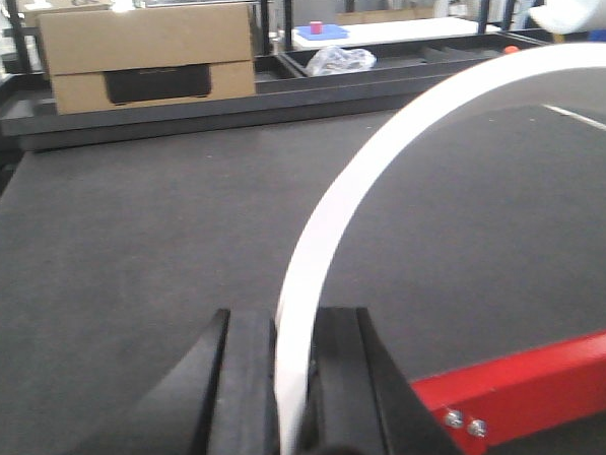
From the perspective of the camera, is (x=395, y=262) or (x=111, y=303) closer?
(x=111, y=303)

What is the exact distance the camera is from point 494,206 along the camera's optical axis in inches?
33.70

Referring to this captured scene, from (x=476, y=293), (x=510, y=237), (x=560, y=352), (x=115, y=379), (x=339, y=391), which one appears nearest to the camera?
(x=339, y=391)

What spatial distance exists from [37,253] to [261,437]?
79.5 centimetres

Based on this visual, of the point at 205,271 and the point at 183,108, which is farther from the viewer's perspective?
the point at 183,108

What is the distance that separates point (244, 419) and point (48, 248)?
2.619ft

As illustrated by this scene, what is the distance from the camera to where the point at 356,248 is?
0.752 meters

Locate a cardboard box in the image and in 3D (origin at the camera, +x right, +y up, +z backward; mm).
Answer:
(147,55), at (-349, 388, -1103)

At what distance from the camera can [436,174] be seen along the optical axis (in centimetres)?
98.4

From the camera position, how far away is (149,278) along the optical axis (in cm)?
70.0

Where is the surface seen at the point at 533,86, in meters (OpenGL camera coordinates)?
(0.099, 0.061, -0.218)

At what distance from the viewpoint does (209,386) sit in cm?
9.5

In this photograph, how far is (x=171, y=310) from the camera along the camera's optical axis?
63.9 centimetres

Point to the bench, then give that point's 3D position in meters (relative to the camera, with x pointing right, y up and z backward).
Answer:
[122,242], at (-0.287, -0.023, -0.791)

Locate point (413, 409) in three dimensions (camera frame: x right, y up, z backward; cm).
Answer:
(1.9, -3.1, -8.8)

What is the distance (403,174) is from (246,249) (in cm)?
38.8

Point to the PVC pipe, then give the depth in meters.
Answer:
(320, 247), 0.154 meters

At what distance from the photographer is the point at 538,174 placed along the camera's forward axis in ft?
3.154

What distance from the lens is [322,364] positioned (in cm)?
10.2

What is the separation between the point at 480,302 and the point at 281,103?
0.743 meters
